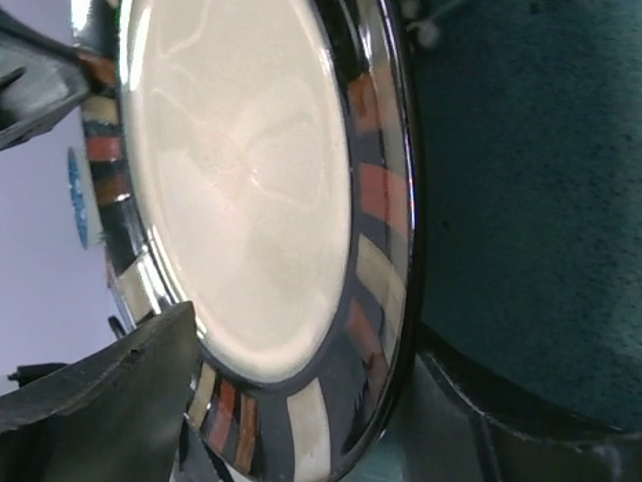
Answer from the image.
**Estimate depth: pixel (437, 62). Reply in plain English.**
142mm from the camera.

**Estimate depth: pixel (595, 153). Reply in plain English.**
109mm from the camera.

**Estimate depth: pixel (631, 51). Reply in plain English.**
95mm from the camera.

